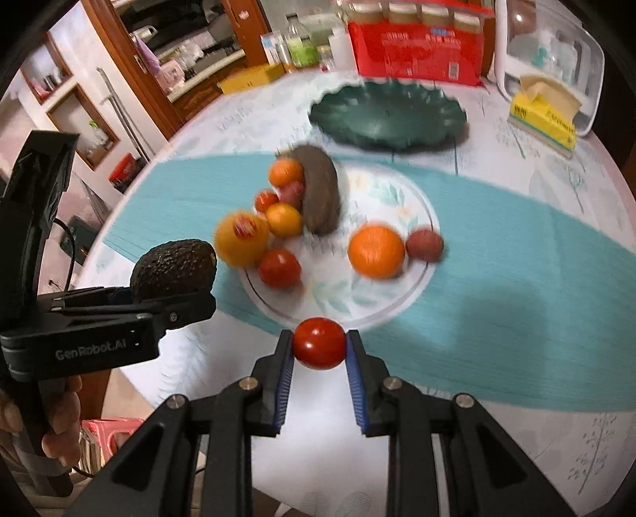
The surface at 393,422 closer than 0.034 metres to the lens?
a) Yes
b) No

b)

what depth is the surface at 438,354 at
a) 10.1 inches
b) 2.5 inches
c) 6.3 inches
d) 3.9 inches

c)

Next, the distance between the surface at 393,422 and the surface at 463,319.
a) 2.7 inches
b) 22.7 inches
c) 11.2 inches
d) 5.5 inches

d)

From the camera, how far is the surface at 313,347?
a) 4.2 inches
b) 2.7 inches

a)

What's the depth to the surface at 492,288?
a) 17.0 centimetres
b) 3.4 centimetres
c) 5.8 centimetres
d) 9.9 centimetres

a)

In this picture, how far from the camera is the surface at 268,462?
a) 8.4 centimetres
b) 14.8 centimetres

b)

